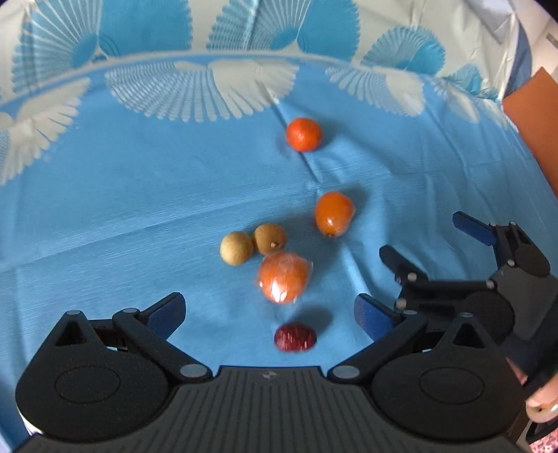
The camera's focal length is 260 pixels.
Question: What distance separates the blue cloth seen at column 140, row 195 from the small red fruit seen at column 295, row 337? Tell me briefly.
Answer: My estimate is 17.0 cm.

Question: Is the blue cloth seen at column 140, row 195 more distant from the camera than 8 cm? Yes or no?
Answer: Yes.

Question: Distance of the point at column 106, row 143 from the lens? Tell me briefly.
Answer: Approximately 21.5 cm.

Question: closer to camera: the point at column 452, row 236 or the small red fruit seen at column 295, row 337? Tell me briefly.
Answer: The small red fruit seen at column 295, row 337, it seems.

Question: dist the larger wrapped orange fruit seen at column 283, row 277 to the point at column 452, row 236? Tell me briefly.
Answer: Approximately 23.0 cm.

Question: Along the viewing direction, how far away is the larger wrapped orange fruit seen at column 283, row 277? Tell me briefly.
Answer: Approximately 17.1 cm.

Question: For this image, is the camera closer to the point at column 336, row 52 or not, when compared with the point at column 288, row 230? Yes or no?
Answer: No.

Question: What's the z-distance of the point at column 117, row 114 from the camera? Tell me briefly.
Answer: 23.2 cm or so.

